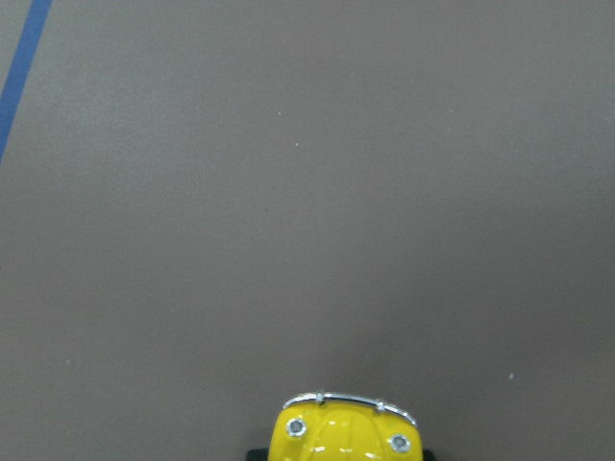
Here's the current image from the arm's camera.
I want to know how far the spot at pixel (283, 34) is from the camera. (in centimetres)
Answer:
21.5 centimetres.
I want to know how far the spot at pixel (212, 85) is from the camera. (in centimetres)
Answer:
21.0 centimetres.
I want to know how far the spot at pixel (445, 303) is from the camera. (in centimetres)
Answer:
18.8 centimetres.
I want to know how far the spot at pixel (302, 418) is from the camera. (in centimetres)
Answer:
13.7 centimetres.
I want to know how far the spot at pixel (63, 72) is from the camera. (in centimetres)
Answer:
21.3 centimetres.
I want to know how far the spot at pixel (176, 231) is from the camera. (in centimetres)
Answer:
19.6 centimetres.
